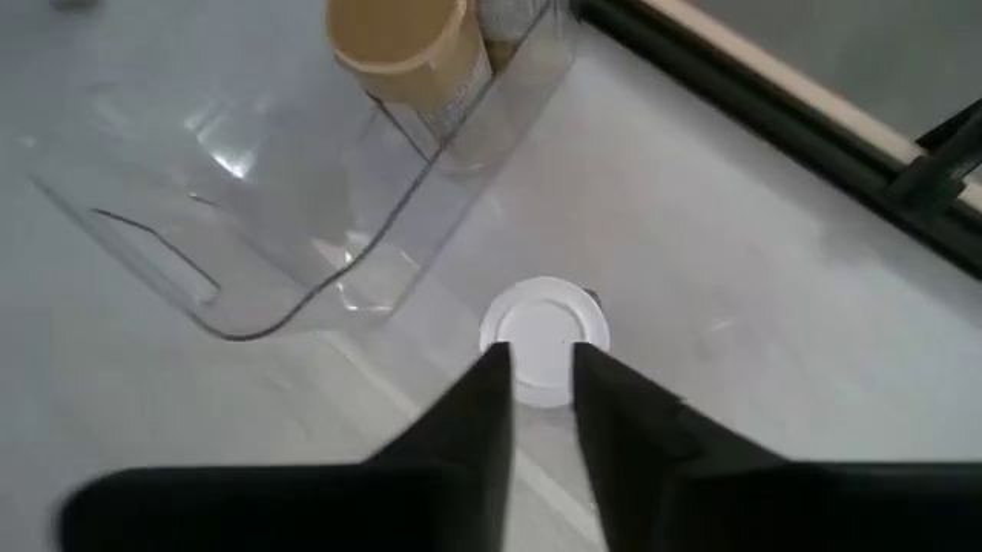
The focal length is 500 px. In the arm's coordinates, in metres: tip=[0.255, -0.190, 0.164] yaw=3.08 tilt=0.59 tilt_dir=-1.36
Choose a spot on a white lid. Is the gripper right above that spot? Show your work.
White lid: at (543, 316)
Going straight down, the gripper lands at: (573, 375)
Error right in the picture ~ -0.006 m
Error up in the picture ~ 0.019 m
Picture right, in the arm's axes = (cos(yaw), sin(yaw)) = (cos(3.08), sin(3.08)) = (-0.998, 0.062)
Picture up, in the arm's axes = (-sin(yaw), cos(yaw)) = (-0.062, -0.998)
Move = error right * picture right + error up * picture up = -0.006 * (-0.998, 0.062) + 0.019 * (-0.062, -0.998) = (0.005, -0.019) m
Target = tip + move = (0.255, -0.190) + (0.005, -0.019) = (0.260, -0.209) m
Length of the move = sqrt(0.005**2 + (-0.019)**2) = 0.01965 m
Lined up (within 0.02 m)? 0.01965 < 0.02, so yes
